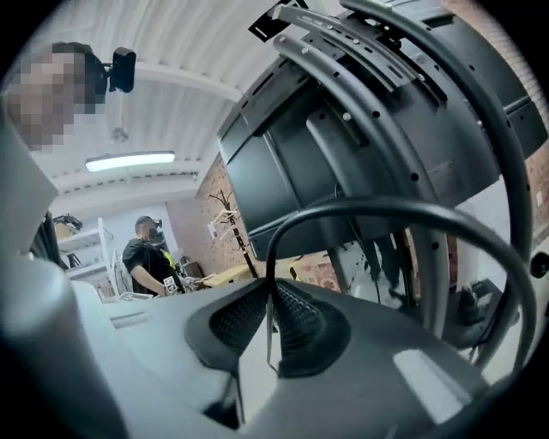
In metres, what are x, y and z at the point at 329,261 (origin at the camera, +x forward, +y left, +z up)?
(0.609, -0.285, -0.232)

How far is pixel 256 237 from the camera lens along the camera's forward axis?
0.445 metres

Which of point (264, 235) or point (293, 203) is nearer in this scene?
point (293, 203)

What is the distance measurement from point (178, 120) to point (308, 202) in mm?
1992

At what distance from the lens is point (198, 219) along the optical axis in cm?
269.7

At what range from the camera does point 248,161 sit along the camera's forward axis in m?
0.430

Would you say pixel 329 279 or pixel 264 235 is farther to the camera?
pixel 329 279

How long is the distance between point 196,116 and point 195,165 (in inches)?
42.06

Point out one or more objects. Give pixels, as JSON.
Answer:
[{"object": "stand post", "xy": [403, 164]}, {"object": "black cable", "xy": [386, 207]}]

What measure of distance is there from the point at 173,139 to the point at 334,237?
2.302 metres

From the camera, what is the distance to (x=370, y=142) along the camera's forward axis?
7.23 inches

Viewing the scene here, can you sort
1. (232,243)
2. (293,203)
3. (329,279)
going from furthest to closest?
(232,243)
(329,279)
(293,203)

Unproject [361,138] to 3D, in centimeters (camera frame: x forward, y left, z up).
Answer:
(19.1, -16.2, 14.4)

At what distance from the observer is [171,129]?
127.0cm

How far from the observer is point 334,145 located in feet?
0.763

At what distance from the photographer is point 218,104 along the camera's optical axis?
4.166 feet

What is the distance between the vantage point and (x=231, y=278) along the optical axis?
1.447m

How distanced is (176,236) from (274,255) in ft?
16.514
